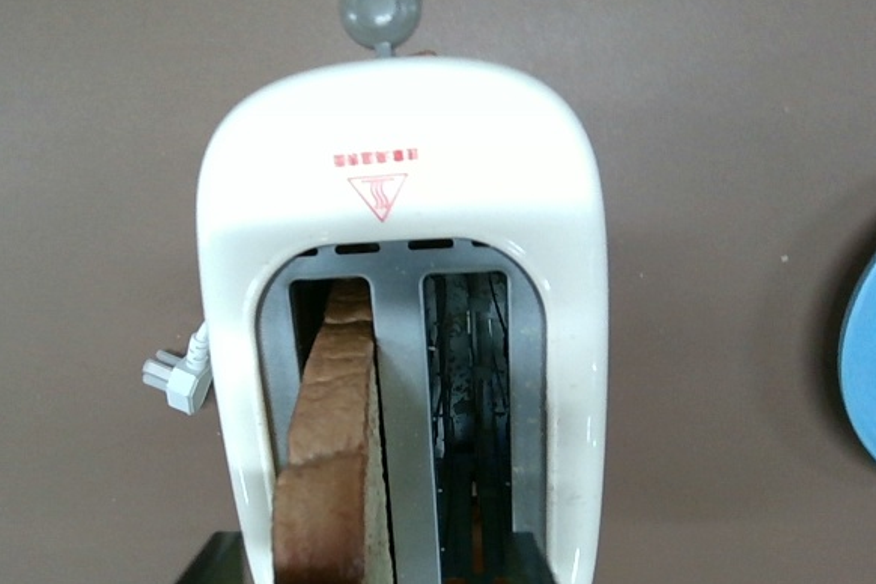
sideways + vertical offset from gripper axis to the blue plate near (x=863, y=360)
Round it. 10 inches right, 1 inch up.
